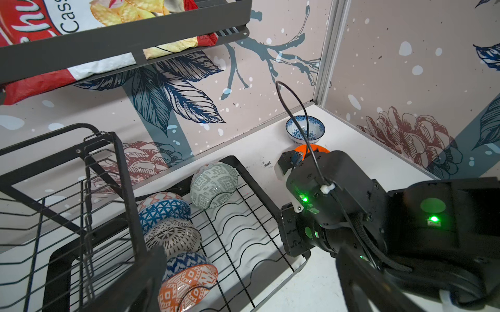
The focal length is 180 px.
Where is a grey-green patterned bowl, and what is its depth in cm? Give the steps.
Location: (214, 182)
Edge pixels: (190, 185), (236, 185)
Size in the image = 236 - 190 = 46 px
Real size ≈ 10.8 cm
Depth = focal length · real size / size in the image = 180 · 10.8 / 46 = 42.3 cm
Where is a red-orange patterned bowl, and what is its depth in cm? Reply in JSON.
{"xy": [200, 275], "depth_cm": 27.4}
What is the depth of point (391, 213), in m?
0.177
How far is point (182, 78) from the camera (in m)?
0.461
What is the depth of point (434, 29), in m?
0.405
